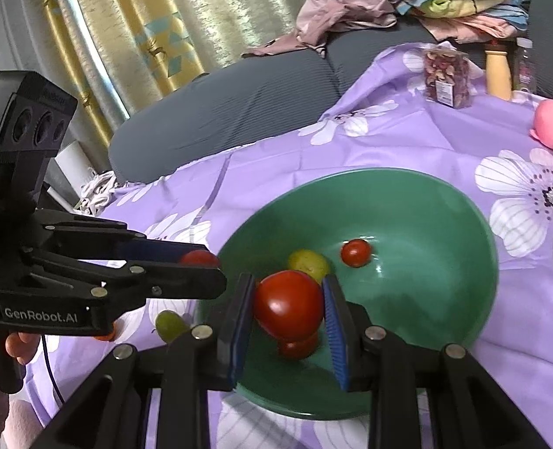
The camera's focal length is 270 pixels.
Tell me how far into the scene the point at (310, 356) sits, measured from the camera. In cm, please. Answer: The camera is 18.9 centimetres from the point at (310, 356).
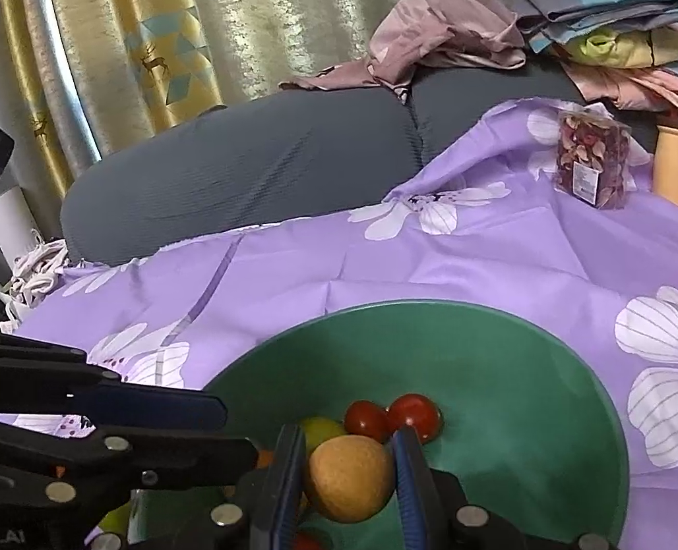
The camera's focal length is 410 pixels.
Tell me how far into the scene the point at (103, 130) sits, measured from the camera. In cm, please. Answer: The camera is 101.3 centimetres from the point at (103, 130).
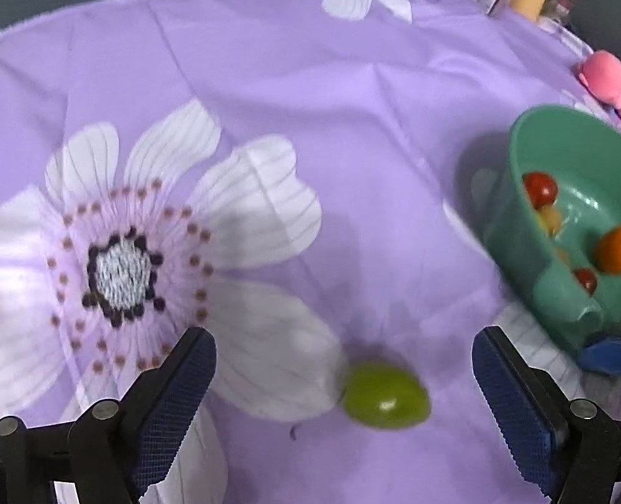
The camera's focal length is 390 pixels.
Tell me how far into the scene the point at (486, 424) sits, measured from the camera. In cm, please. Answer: The camera is 17.3 centimetres from the point at (486, 424).
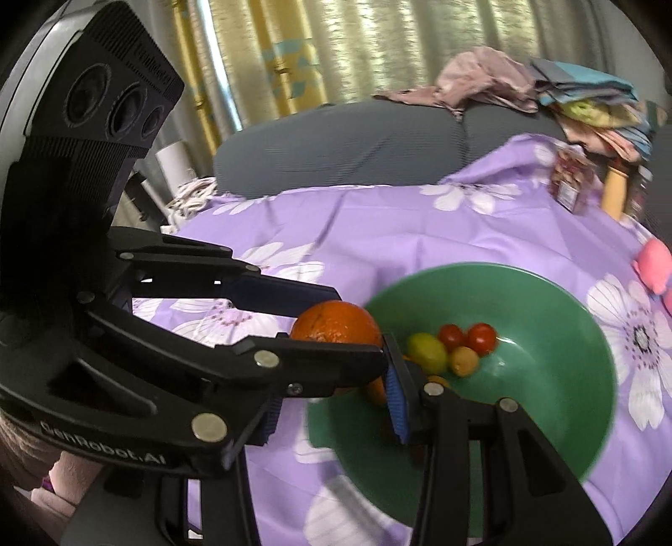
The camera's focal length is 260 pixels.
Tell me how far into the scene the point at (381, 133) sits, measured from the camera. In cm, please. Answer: The camera is 54.6 centimetres from the point at (381, 133).
